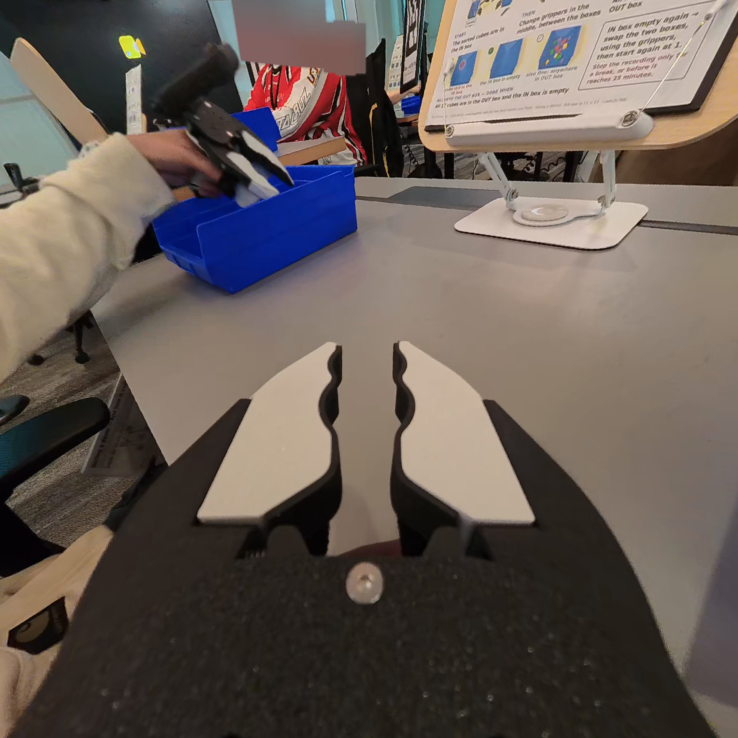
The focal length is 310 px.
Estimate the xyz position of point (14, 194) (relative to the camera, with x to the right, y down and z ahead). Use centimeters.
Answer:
(-349.8, -171.8, 305.1)

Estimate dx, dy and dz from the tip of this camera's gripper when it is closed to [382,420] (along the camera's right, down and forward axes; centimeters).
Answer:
(1.1, 5.0, 9.8)

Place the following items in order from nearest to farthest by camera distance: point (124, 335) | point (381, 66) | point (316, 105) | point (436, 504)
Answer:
1. point (436, 504)
2. point (124, 335)
3. point (316, 105)
4. point (381, 66)

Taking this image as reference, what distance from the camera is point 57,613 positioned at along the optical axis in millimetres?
250

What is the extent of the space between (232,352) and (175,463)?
299mm

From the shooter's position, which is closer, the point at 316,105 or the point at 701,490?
the point at 701,490

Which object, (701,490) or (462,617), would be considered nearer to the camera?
(462,617)

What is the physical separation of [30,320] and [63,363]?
7.266 ft

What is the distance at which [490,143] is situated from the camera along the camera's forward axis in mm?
371

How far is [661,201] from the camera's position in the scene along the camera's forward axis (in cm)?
44.9

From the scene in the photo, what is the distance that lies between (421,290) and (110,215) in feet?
1.294

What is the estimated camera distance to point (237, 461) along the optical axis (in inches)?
2.91

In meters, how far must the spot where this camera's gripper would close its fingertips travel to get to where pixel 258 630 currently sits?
0.111

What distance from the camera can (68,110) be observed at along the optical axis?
2.971 feet

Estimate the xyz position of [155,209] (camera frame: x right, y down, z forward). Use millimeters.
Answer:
(-293, -219, 425)

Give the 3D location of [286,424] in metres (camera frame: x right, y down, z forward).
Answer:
(-0.023, 0.015, 0.084)

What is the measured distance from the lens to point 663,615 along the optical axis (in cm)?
13.6

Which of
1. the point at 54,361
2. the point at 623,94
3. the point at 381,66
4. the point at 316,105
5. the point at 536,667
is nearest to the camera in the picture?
the point at 536,667

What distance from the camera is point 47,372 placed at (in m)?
1.880

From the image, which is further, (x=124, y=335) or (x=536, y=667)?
(x=124, y=335)

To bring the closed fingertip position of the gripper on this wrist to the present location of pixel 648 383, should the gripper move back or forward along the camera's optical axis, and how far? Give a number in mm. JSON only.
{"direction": "forward", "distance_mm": 82}

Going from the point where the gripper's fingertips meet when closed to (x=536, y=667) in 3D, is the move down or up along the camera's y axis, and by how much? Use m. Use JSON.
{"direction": "down", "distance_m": 0.049}

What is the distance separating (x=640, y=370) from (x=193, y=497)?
29.7 centimetres

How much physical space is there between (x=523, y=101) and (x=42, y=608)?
2.181 feet

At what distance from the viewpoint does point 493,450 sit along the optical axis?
0.078m

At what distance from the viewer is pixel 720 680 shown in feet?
0.394

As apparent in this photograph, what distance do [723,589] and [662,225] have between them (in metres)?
0.441
